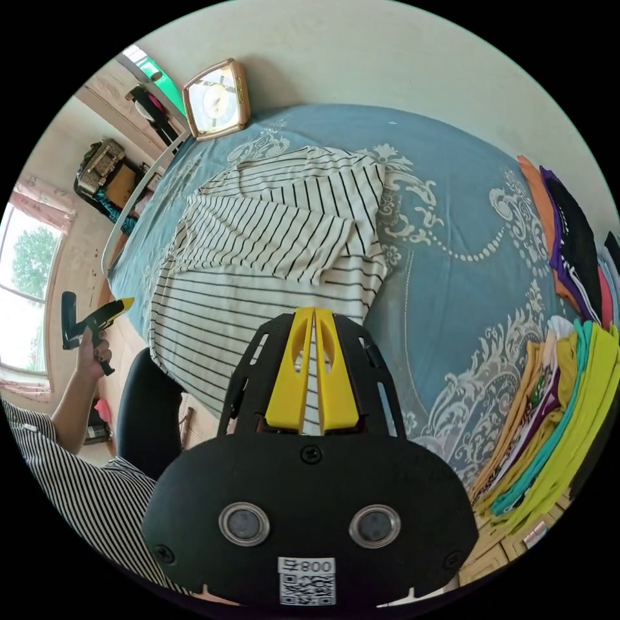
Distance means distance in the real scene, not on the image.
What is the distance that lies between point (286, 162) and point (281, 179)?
0.082m

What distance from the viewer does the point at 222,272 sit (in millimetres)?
402

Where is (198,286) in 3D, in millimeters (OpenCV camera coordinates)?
(-301, -75, 417)

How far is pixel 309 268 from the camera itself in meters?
0.343

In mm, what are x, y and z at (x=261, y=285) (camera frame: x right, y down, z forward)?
(-111, -64, 373)

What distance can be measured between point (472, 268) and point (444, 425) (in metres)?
0.309

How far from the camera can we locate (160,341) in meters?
0.421

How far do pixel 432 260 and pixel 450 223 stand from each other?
11.6cm

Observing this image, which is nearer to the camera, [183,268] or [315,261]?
[315,261]

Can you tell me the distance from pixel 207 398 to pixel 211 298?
0.785ft

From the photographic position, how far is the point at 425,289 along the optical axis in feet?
0.968

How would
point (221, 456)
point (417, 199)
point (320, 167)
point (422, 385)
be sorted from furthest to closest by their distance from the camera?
point (320, 167), point (417, 199), point (422, 385), point (221, 456)

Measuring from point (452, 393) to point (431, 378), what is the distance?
5.6 centimetres

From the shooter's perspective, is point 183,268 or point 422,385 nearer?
point 422,385

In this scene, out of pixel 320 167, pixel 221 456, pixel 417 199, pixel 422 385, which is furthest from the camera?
pixel 320 167

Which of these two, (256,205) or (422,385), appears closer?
(422,385)

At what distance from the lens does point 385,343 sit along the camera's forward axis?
0.298m

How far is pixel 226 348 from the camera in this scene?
0.374m

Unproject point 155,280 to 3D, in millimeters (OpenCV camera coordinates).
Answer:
(-555, -121, 487)

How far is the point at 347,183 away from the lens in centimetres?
35.7

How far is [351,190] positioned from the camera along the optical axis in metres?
0.354

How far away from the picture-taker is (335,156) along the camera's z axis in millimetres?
378

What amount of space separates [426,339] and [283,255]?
0.320 m
